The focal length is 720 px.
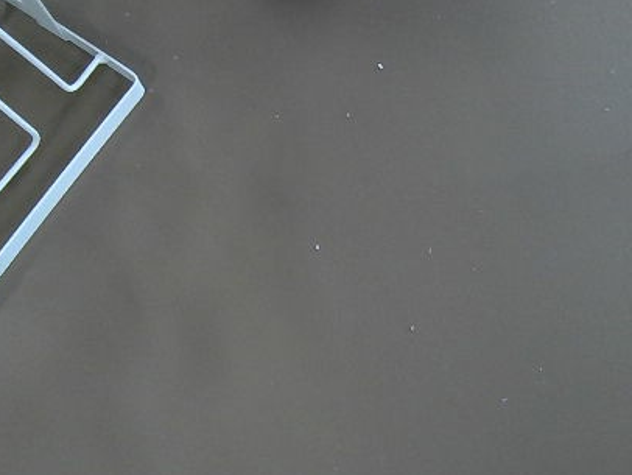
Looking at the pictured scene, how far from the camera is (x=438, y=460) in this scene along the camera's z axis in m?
0.358

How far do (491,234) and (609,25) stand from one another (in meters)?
0.146

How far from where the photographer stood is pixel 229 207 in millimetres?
392

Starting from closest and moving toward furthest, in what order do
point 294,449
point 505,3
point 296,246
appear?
point 294,449, point 296,246, point 505,3

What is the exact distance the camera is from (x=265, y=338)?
1.229ft

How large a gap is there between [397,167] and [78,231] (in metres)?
0.173

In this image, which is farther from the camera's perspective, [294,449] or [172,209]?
[172,209]

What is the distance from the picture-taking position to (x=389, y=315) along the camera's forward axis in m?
0.377

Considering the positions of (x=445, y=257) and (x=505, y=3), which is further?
(x=505, y=3)

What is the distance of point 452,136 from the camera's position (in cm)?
40.0

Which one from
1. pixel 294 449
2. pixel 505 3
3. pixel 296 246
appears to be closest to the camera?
pixel 294 449

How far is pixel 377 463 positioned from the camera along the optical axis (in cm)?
35.9

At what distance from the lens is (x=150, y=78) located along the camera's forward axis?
16.17 inches

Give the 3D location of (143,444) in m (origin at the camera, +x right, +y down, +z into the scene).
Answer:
(-0.086, 0.103, 0.363)

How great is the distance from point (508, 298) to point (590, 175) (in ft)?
0.277

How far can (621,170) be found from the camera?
39.4 cm

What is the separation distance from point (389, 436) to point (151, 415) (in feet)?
0.395

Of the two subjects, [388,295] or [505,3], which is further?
[505,3]

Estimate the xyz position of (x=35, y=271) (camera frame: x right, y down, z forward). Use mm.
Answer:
(-146, 18, 385)

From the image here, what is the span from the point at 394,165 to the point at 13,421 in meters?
0.236

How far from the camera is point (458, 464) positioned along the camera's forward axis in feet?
1.173

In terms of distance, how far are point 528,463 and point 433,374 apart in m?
0.065

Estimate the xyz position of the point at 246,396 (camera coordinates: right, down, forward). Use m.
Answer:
(-0.035, 0.081, 0.368)
